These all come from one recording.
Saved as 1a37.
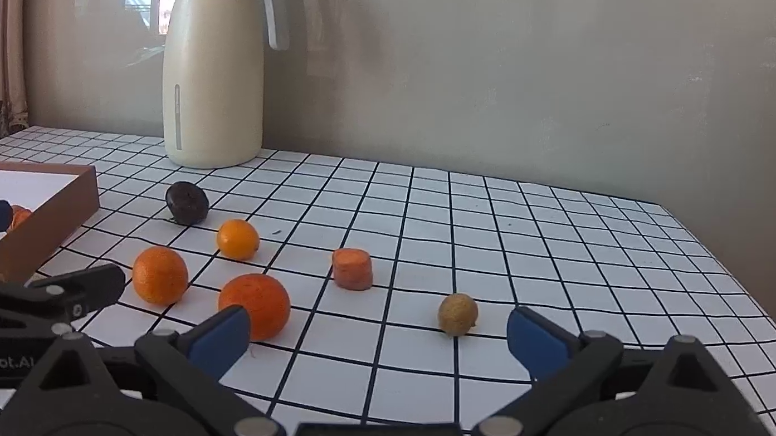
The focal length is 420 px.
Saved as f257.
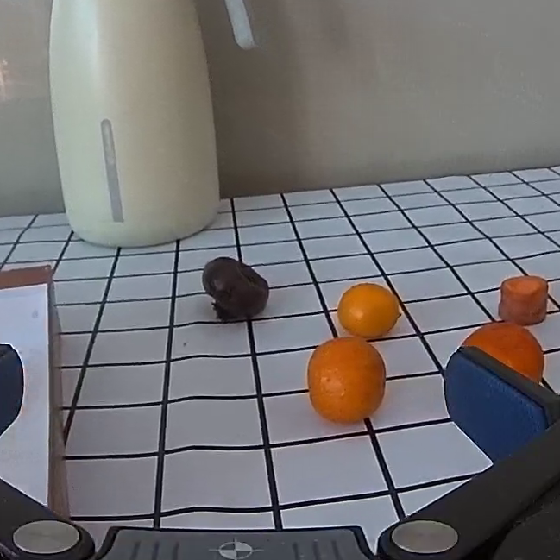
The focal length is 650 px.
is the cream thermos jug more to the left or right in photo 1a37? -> Left
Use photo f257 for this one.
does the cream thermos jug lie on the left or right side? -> Left
